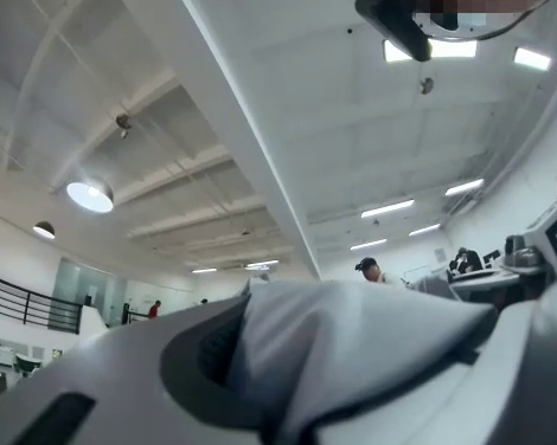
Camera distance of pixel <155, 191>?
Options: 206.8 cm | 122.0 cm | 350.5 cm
350.5 cm
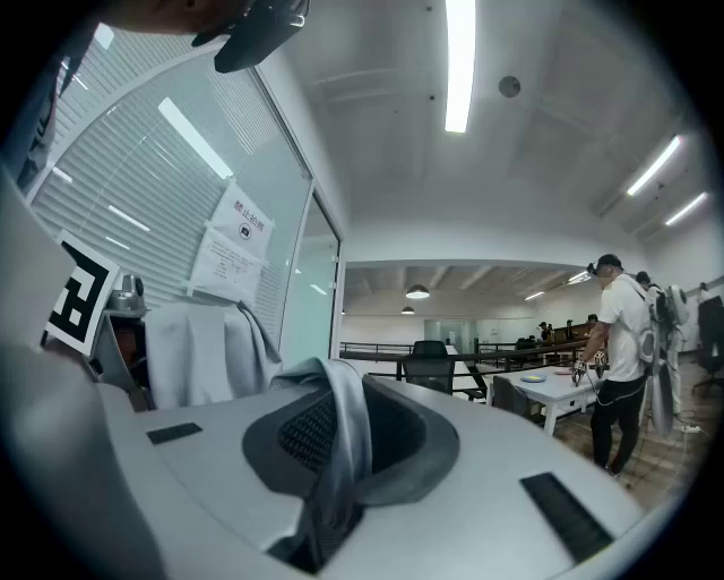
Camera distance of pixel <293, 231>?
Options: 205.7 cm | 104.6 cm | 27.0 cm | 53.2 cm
104.6 cm
